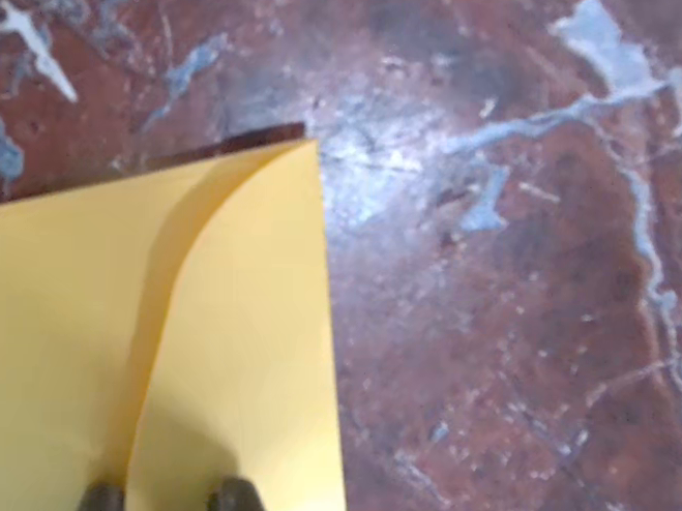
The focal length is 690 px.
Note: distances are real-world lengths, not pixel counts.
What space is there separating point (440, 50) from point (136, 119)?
0.038 metres

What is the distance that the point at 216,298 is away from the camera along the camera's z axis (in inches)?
3.53

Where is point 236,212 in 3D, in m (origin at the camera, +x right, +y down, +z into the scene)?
(-0.013, -0.005, 0.086)

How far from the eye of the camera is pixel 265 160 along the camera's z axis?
85mm

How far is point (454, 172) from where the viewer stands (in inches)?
3.79

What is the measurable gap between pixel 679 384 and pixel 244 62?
0.088 metres

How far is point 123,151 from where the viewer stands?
0.078 m

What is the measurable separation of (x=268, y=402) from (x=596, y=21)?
2.46 inches

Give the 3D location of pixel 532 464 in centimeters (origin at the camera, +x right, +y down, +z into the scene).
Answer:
(2.7, 2.9, 12.6)

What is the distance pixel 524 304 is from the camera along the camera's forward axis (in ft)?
0.363

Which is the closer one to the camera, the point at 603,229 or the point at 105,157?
the point at 105,157

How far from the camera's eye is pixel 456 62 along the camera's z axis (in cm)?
8.9

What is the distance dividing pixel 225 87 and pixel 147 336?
0.031m

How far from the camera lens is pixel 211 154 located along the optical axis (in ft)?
0.269

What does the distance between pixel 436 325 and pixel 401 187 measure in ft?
0.071

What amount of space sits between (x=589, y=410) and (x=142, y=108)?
8.5cm

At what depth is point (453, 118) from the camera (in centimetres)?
9.2

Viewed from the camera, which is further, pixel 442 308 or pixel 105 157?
pixel 442 308

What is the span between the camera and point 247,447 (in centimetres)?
10.1

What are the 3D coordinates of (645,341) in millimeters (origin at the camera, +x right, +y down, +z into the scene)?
(43, 11, 123)
